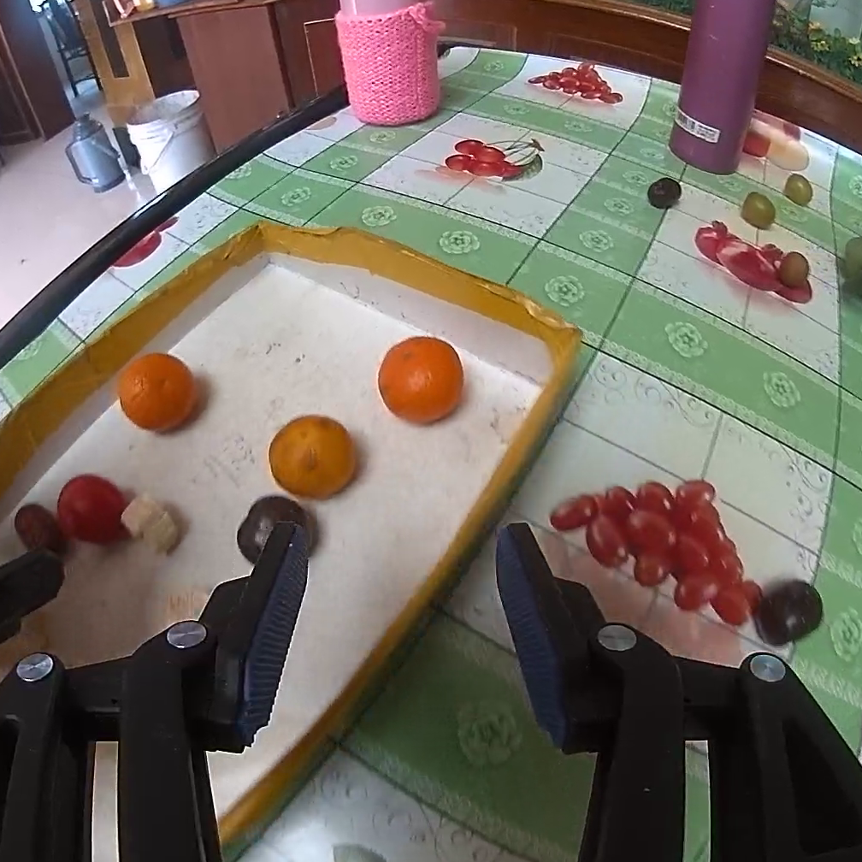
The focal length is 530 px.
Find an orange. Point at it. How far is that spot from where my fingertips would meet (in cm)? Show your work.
Where the fingertips would meet: at (399, 544), depth ≈ 12.9 cm
Orange: at (421, 379), depth ≈ 20.1 cm
Forward = object depth − fingertip depth = 20.1 − 12.9 = 7.2 cm
Right of the fingertips ≈ 0.9 cm
Down from the fingertips ≈ -4.4 cm
Straight-line distance = √(forward² + right² + down²) = √(7.2² + 0.9² + (-4.4)²) = 8.5 cm
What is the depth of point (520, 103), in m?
0.41
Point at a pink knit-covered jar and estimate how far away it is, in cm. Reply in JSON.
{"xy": [387, 31], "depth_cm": 31.8}
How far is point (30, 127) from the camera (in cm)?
261.0
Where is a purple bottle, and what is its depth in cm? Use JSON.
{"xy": [743, 43], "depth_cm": 24.1}
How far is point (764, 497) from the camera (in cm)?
18.1
